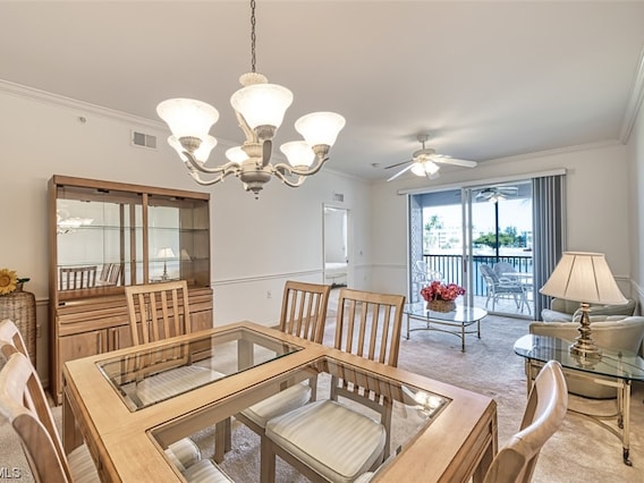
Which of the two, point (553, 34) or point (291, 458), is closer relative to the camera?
point (291, 458)

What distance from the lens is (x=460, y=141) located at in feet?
14.1

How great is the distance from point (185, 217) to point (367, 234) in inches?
163

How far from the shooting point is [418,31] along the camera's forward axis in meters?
2.08

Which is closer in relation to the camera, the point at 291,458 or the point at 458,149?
the point at 291,458

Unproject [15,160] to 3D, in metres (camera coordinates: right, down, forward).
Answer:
(-2.68, -0.71, 2.60)

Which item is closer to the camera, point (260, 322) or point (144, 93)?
point (144, 93)

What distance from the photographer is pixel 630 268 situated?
14.0 ft

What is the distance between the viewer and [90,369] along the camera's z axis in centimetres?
148

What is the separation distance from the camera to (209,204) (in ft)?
12.1

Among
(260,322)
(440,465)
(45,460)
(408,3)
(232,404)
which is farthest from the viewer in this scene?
(260,322)

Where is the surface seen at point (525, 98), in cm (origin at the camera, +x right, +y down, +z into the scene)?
(196, -138, 310)

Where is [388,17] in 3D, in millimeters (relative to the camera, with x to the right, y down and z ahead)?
(406, -1382, 1942)

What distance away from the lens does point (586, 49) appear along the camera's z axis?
7.69 feet

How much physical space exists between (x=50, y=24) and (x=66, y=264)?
1903 mm

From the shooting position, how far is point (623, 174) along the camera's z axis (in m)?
4.42

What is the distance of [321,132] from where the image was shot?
1629 mm

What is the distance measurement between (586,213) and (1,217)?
6.90 meters

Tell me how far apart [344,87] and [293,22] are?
0.91 metres

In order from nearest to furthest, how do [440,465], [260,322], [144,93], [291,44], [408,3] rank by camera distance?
[440,465], [408,3], [291,44], [144,93], [260,322]

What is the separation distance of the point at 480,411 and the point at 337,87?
2581mm

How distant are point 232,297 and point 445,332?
2.94 m

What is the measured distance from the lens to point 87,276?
2914 millimetres
